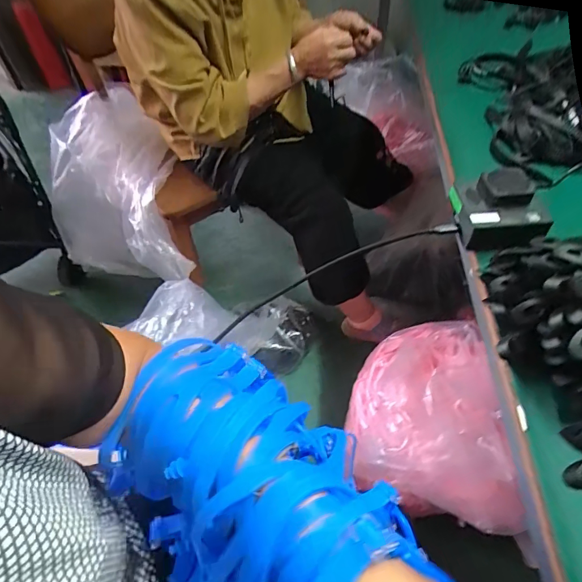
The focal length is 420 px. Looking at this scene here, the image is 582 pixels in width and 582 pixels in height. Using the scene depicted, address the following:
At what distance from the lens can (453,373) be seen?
0.777 m

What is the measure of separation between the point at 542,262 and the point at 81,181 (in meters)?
1.105

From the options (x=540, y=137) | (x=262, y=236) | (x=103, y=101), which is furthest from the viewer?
(x=262, y=236)

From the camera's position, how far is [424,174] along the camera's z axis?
50.47 inches

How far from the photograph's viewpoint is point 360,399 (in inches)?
34.91

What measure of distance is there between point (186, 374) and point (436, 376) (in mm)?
612

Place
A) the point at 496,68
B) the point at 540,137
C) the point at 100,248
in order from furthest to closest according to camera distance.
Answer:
1. the point at 100,248
2. the point at 496,68
3. the point at 540,137

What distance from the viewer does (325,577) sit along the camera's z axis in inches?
7.32

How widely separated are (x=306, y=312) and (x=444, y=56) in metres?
0.718

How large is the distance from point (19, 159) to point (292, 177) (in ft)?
2.669

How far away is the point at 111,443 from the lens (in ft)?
0.954

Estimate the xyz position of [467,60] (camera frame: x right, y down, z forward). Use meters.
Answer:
(0.269, -0.349, 0.634)

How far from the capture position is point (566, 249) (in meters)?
0.315

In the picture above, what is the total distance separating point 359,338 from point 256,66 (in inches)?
28.86

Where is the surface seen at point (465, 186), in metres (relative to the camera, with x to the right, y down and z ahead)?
(0.174, -0.104, 0.415)

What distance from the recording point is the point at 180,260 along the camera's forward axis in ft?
3.210

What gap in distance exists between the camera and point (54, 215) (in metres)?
1.203

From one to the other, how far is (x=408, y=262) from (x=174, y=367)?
41.05 inches

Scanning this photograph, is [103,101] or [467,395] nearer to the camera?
[467,395]

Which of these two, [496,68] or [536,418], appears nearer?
[536,418]

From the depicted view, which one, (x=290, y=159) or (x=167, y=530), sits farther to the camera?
(x=290, y=159)

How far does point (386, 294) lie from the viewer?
126.7 cm

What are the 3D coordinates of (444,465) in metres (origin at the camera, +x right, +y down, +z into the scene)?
(0.263, 0.299, 0.716)
